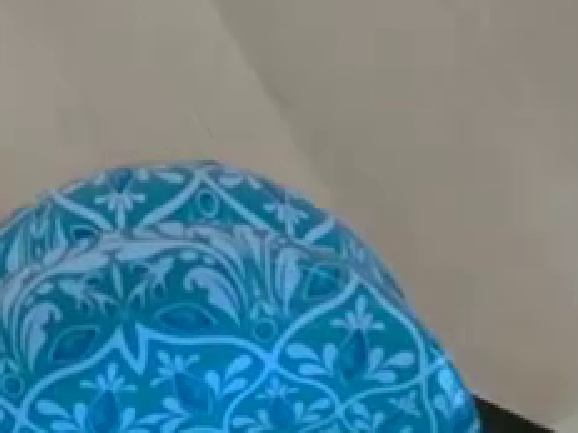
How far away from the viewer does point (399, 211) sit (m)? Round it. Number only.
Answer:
0.25
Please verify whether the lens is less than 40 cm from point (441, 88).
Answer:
yes
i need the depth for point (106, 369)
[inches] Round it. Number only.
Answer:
3
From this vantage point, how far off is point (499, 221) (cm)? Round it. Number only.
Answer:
25
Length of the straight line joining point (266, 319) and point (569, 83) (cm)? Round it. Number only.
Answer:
20
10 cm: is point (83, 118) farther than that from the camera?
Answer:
yes
